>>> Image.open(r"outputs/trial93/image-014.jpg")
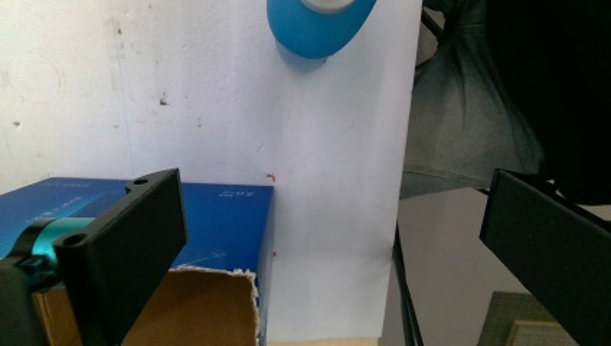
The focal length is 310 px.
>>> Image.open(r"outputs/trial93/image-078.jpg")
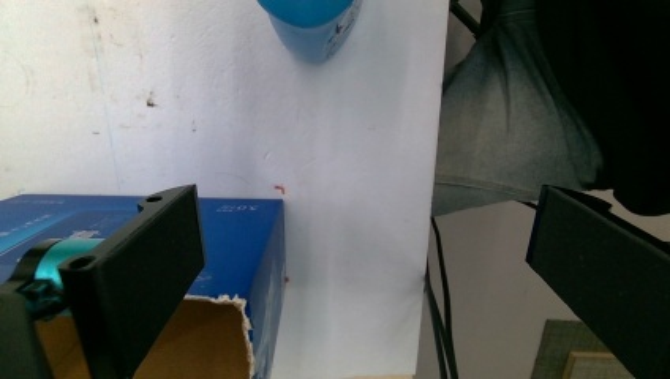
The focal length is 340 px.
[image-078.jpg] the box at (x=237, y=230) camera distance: 254 mm.
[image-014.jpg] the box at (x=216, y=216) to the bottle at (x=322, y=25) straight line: 180 mm.
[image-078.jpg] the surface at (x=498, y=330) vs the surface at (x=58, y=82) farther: The surface at (x=498, y=330).
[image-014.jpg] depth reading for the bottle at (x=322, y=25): 149 mm.
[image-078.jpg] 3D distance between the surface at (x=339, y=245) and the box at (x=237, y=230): 121 mm.
